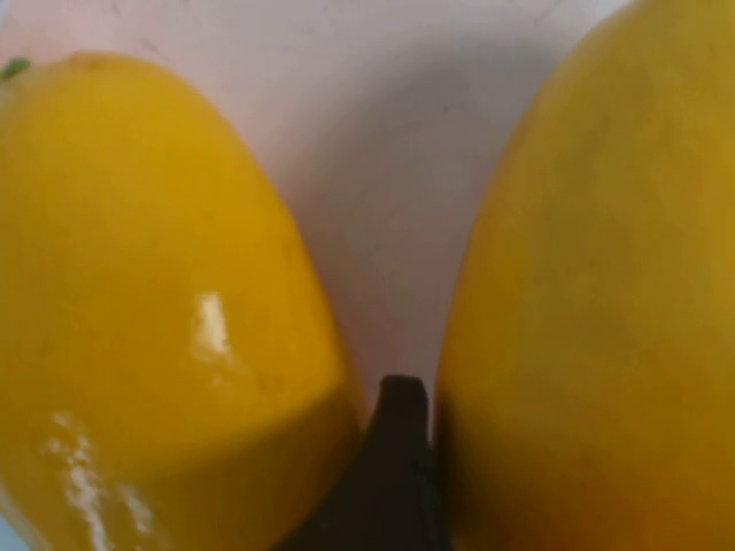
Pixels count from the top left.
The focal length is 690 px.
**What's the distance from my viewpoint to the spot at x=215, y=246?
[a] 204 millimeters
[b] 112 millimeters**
b

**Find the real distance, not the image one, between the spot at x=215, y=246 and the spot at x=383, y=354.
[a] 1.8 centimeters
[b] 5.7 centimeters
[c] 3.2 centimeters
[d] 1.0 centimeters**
b

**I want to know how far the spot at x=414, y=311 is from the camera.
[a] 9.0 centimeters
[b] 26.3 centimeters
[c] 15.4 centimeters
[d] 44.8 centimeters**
c

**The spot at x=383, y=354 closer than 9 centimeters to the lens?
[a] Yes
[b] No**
b

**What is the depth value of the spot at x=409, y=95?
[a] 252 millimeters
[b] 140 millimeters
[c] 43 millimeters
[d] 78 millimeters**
b

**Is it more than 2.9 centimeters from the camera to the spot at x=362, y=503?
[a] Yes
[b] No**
a

